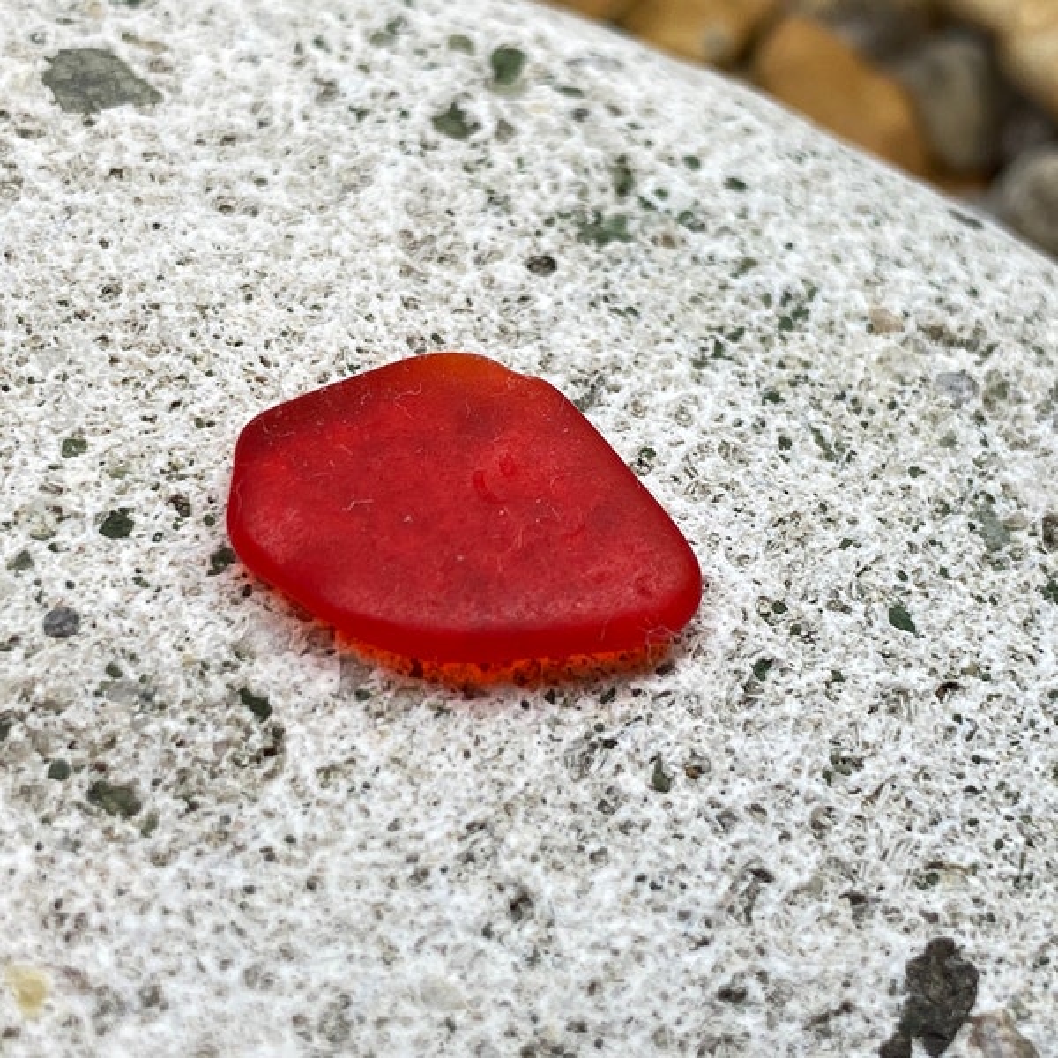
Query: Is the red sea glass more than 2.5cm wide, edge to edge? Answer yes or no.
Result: No.
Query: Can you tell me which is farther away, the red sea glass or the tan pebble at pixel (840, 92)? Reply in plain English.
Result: Seen from the camera, of the red sea glass and the tan pebble at pixel (840, 92) the further one is the tan pebble.
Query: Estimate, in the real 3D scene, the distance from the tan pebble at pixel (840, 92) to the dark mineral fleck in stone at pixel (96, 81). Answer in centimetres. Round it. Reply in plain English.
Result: Measured in 3D, the distance from the tan pebble at pixel (840, 92) to the dark mineral fleck in stone at pixel (96, 81) is 8cm.
